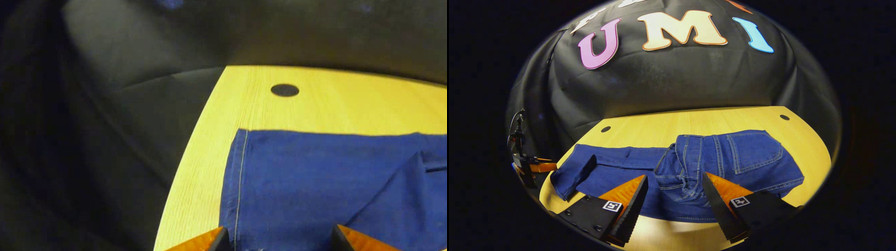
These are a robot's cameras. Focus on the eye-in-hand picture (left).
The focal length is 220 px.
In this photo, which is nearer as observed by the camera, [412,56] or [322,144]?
[322,144]

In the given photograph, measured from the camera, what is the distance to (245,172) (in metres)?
0.232

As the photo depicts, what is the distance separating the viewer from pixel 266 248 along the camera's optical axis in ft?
0.494

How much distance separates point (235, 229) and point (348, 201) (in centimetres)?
11.5

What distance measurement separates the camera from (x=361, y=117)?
0.300 metres

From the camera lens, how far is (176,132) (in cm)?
65.6

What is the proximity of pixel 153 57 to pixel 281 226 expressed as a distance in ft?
1.637

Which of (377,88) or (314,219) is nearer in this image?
(314,219)

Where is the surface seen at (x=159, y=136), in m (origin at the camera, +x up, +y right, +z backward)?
(-0.037, -0.207, -0.666)

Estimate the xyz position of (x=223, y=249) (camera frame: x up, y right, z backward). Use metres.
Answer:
(-0.099, -0.006, -0.130)

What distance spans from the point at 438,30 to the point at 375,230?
0.563m

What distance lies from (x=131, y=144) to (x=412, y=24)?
867 millimetres

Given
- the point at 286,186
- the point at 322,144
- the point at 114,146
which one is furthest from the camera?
the point at 114,146

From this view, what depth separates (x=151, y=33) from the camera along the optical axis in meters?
0.454

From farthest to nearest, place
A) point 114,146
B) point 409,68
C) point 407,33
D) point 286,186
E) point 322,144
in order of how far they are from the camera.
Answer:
1. point 114,146
2. point 409,68
3. point 407,33
4. point 322,144
5. point 286,186

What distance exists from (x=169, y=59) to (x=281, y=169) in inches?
16.68

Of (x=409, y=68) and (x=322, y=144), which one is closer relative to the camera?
(x=322, y=144)

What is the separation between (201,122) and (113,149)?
38.5 centimetres

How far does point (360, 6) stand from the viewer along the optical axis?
0.320 metres

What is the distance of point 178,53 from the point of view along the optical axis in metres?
0.495

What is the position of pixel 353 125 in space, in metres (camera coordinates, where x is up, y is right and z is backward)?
(0.003, 0.199, -0.288)

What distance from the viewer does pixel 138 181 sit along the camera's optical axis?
65.0 cm

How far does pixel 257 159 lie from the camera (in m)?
0.249
